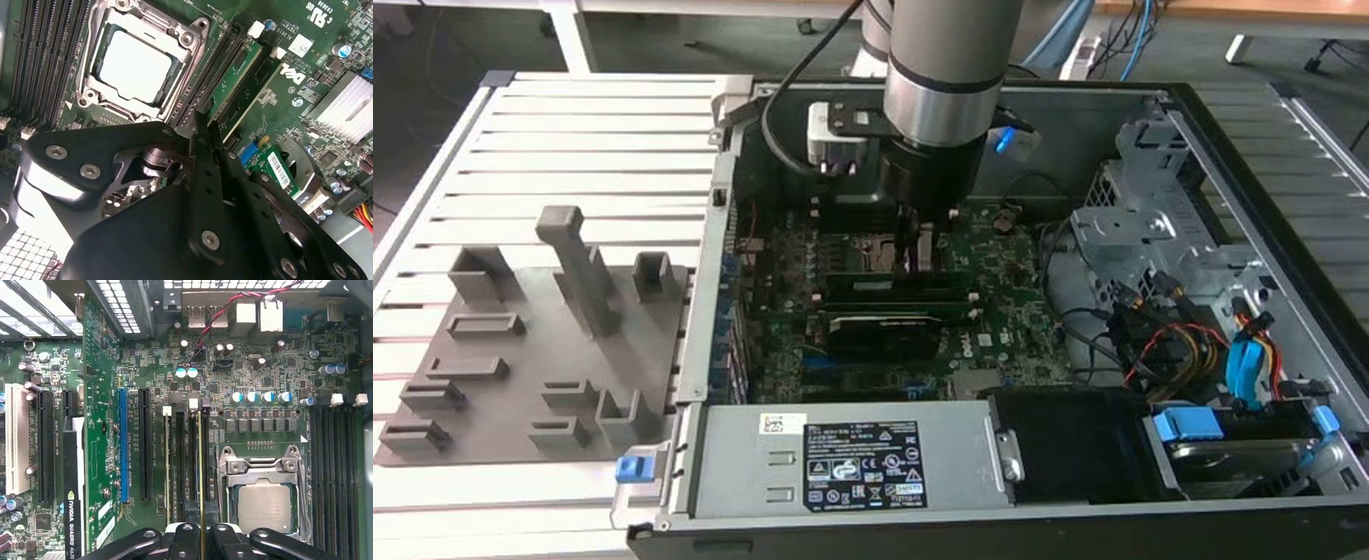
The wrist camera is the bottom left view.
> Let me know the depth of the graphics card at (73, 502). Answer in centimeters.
12.3 cm
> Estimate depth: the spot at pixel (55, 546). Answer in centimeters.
19.0 cm
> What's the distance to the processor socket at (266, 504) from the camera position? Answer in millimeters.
188 mm
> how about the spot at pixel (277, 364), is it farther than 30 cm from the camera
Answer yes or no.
no
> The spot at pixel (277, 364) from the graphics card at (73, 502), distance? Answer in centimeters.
18.3 cm
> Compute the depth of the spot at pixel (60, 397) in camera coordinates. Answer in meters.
0.192 m
